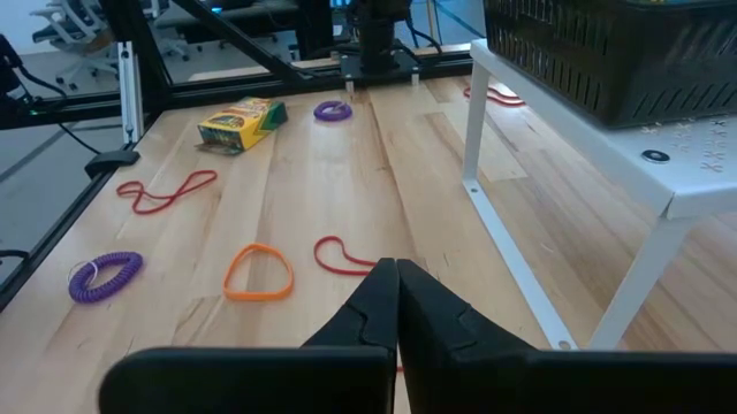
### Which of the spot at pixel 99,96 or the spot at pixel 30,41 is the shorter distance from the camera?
The spot at pixel 99,96.

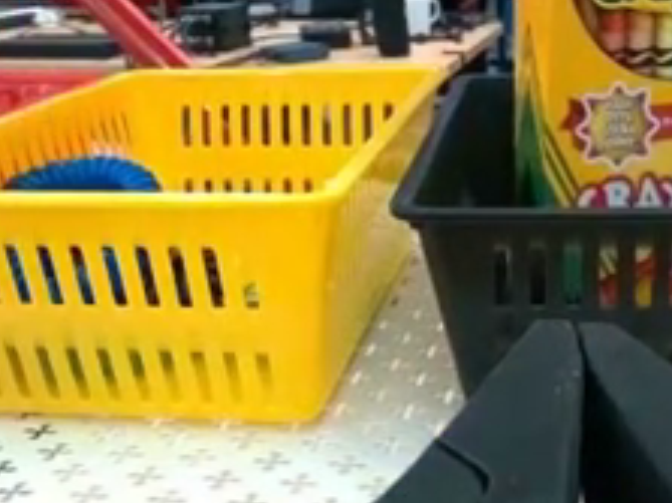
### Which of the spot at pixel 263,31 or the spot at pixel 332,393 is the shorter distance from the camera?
The spot at pixel 332,393.

